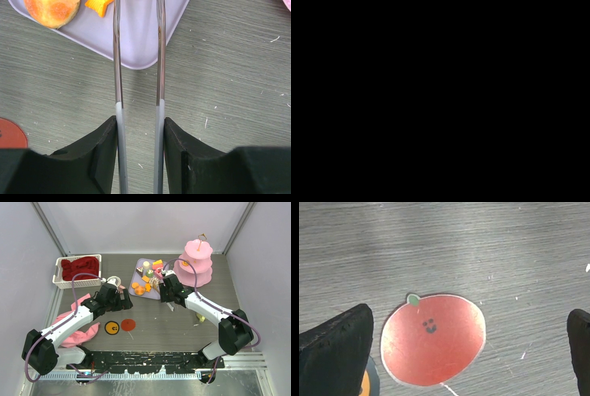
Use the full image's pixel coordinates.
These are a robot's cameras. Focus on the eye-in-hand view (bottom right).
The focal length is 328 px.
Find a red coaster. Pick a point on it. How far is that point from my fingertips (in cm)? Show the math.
Where the fingertips would meet: at (467, 314), depth ≈ 14.9 cm
Red coaster: at (433, 338), depth ≈ 26.8 cm
Forward = object depth − fingertip depth = 26.8 − 14.9 = 11.9 cm
Right of the fingertips ≈ -3.1 cm
Down from the fingertips ≈ 3.3 cm
Straight-line distance = √(forward² + right² + down²) = √(11.9² + (-3.1)² + 3.3²) = 12.7 cm
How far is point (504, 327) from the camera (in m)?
0.29
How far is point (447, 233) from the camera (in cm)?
25.5
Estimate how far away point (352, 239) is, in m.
0.23
